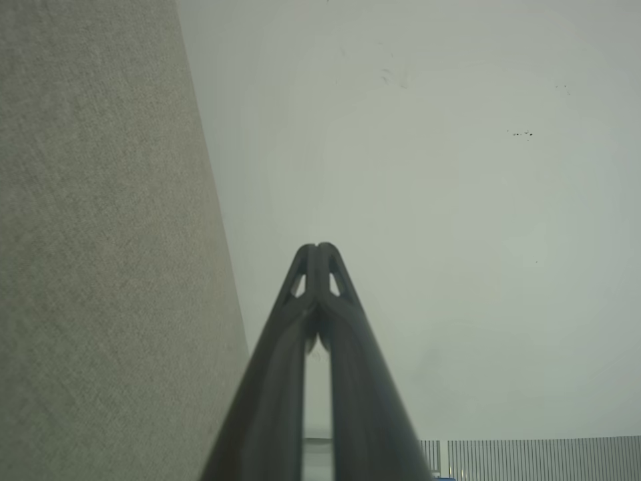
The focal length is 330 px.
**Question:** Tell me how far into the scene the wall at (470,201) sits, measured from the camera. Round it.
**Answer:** 0.65 metres

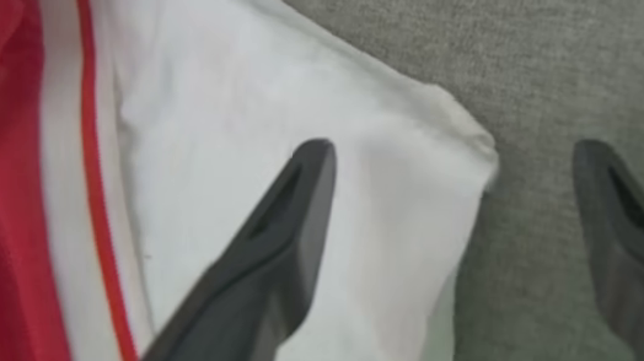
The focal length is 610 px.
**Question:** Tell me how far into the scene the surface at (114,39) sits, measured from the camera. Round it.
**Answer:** 0.16 metres

